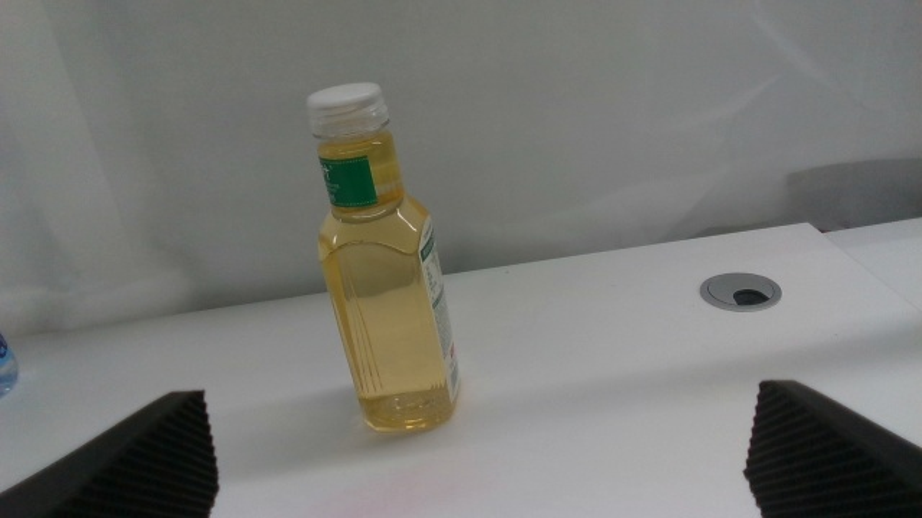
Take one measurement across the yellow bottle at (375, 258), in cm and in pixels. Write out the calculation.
Physical span ≈ 6.4 cm
Endpoints: (323, 267), (437, 248)
Span in the image = sqrt((437 - 323)^2 + (267 - 248)^2) = 116 px
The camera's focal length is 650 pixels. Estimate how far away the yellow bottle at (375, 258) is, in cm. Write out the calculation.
Distance = focal length * physical span / span in the image = 650 * 6.4 / 116 = 35.9 cm
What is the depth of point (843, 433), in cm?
9.3
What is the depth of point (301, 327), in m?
0.539
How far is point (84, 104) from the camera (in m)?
0.514
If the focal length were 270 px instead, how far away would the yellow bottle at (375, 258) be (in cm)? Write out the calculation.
Distance = focal length * physical span / span in the image = 270 * 6.4 / 116 = 14.9 cm
